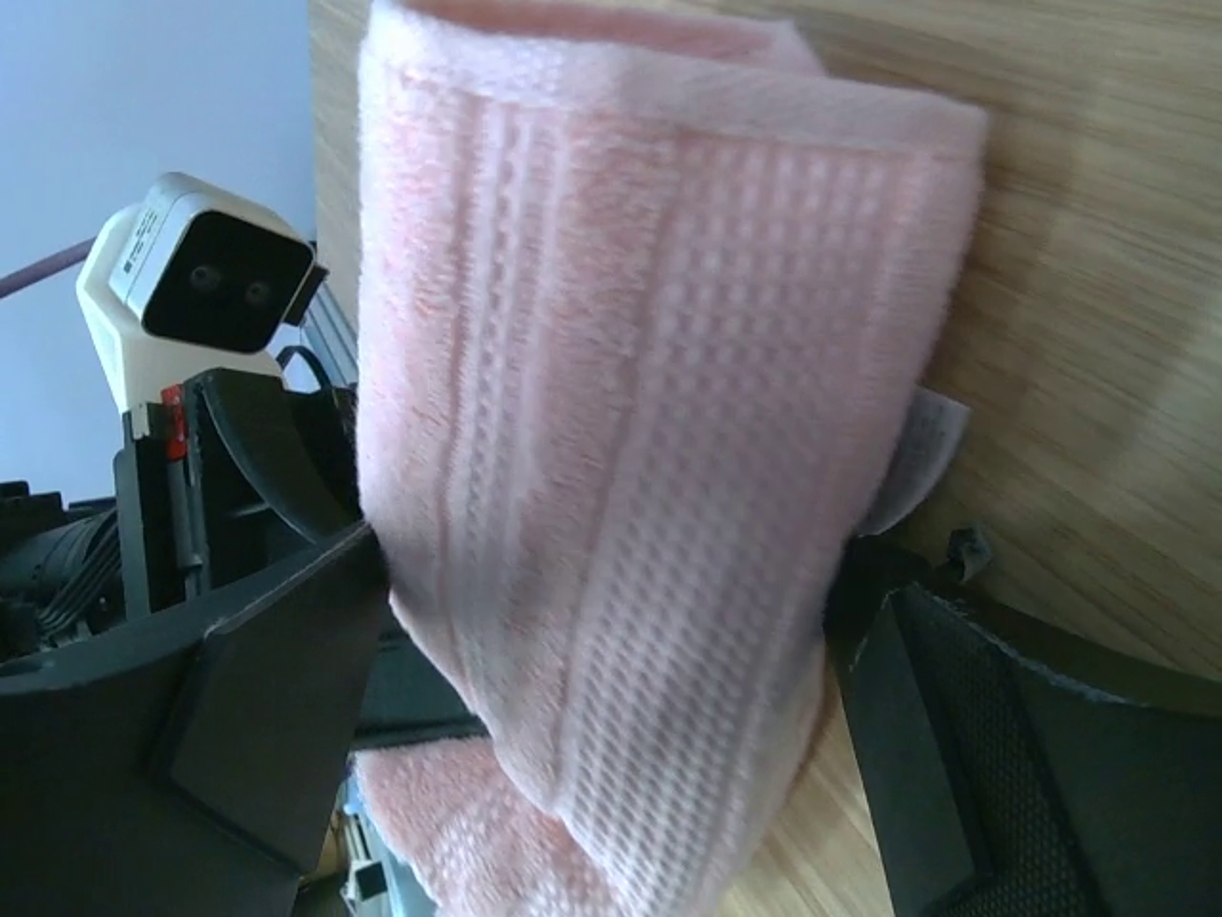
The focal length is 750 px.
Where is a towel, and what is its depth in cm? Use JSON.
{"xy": [663, 249], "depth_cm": 10.3}
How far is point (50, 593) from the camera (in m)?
0.220
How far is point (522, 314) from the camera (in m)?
0.110
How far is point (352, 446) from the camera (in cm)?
22.8
